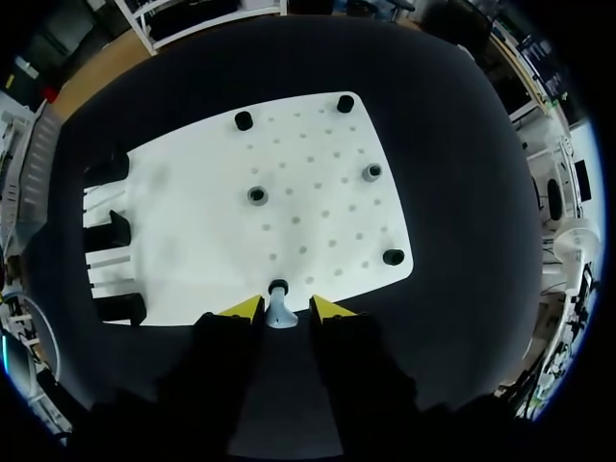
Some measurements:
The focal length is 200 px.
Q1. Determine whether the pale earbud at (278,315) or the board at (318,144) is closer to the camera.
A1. The pale earbud.

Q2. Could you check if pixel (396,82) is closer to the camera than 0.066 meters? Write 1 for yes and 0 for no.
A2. 0

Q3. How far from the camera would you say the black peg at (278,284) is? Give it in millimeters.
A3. 127 millimeters.

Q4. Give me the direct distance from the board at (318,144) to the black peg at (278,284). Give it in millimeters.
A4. 102 millimeters.

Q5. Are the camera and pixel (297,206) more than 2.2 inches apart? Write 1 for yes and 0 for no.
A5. 1

